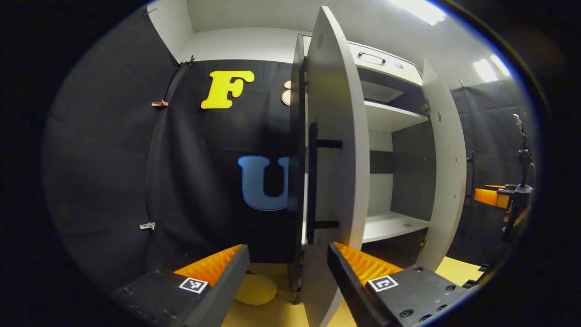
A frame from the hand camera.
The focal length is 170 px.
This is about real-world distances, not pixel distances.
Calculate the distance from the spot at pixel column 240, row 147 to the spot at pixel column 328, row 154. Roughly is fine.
~0.68 m
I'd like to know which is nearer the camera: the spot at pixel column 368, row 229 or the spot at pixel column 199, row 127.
That's the spot at pixel column 368, row 229.
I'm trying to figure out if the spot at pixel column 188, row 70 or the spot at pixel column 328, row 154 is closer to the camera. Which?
The spot at pixel column 328, row 154 is nearer.
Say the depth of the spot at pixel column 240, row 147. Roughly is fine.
Close to 0.83 m.
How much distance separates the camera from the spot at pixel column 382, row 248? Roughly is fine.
Maybe 0.58 m.
